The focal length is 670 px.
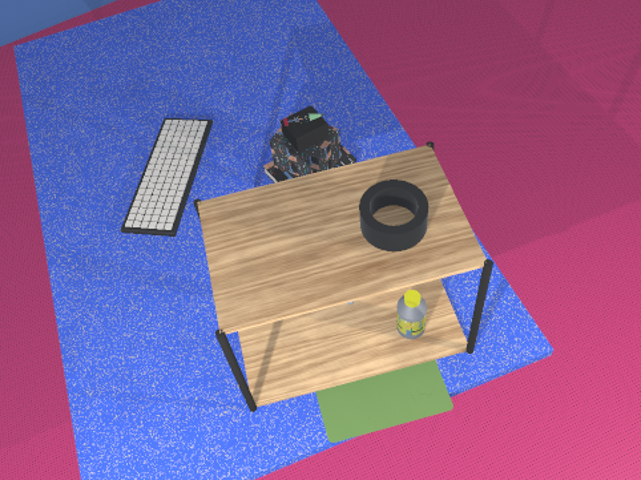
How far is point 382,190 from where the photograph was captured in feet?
3.524

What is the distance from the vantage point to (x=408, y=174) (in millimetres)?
1146

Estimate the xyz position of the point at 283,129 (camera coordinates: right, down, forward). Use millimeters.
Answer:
(-81, -246, 1468)

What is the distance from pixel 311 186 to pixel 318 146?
1.097 feet

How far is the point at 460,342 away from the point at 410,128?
136.2cm

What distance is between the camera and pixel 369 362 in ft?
4.206

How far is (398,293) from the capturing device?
53.57 inches

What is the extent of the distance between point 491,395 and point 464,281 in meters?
0.660

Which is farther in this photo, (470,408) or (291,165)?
(470,408)

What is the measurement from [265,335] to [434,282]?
0.358 m

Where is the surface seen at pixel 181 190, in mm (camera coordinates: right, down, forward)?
(-327, -116, 1551)

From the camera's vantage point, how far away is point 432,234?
1.072m

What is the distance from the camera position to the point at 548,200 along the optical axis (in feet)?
7.424

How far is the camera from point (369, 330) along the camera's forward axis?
131.9cm

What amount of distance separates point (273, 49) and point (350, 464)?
1.155m

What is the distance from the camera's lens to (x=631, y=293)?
2.045 m

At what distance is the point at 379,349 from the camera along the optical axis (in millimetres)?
1296

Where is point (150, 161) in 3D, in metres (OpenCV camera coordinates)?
(-0.416, -0.192, 1.613)

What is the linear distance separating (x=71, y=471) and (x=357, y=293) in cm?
126.8
